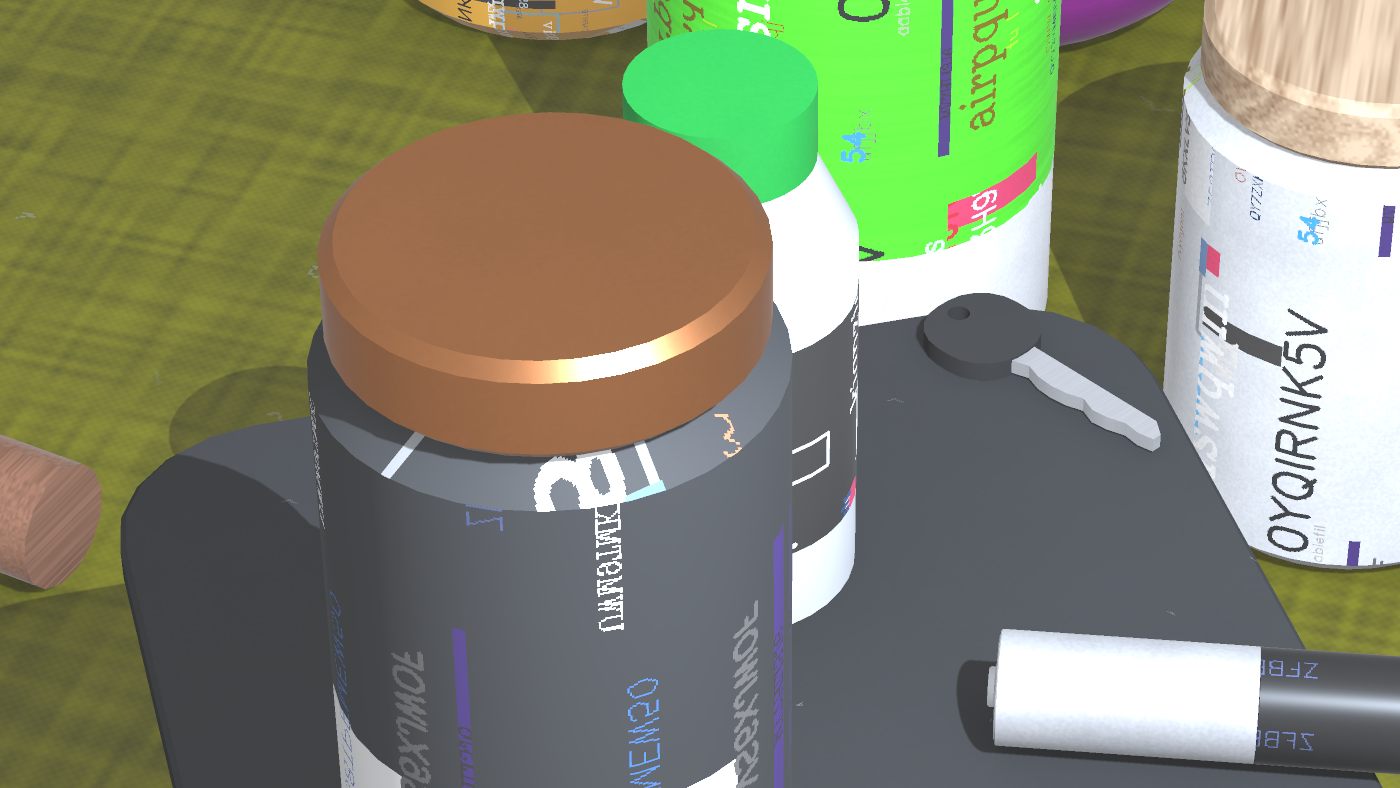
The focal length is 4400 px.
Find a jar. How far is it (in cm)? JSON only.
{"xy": [554, 464], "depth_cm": 54.5}
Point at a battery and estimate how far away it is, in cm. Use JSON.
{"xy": [1196, 701], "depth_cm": 67.8}
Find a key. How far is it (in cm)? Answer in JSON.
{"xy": [1015, 348], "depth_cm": 76.8}
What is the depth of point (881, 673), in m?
0.706
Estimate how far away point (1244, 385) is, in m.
0.880
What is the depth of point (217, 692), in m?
0.705
